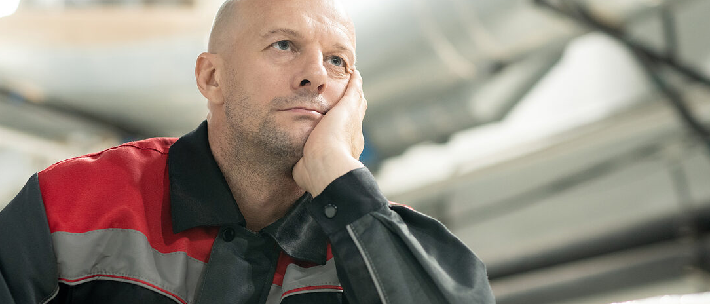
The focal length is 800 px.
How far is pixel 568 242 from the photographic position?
3845 mm

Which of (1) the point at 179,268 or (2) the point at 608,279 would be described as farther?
(2) the point at 608,279

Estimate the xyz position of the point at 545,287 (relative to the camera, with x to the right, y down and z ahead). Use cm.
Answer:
(93, 66, 392)

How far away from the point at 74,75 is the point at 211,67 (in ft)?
8.78

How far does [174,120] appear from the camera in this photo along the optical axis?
13.3 feet

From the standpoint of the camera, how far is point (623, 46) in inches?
136

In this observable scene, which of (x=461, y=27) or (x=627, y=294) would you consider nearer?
(x=461, y=27)

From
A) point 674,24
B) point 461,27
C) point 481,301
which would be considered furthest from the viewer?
point 674,24

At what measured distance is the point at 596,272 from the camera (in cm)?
368

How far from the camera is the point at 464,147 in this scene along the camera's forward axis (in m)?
4.72

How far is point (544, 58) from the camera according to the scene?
360cm

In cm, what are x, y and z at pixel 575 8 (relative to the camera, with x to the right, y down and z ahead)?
(82, -53, 300)

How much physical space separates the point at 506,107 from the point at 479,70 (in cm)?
51

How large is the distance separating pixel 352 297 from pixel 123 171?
17.3 inches

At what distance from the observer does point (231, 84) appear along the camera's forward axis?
1.45 m

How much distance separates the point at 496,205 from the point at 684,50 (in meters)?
1.42

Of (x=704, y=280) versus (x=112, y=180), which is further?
(x=704, y=280)

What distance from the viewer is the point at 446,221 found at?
196 inches

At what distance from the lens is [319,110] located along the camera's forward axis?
1426 mm

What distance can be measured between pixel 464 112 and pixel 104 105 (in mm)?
1809

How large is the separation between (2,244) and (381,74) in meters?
2.44

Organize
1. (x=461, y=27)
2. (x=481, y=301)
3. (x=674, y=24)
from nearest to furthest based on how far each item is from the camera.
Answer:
1. (x=481, y=301)
2. (x=461, y=27)
3. (x=674, y=24)

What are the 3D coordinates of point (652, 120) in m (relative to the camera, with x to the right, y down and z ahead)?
(1.32, -0.14, 3.59)
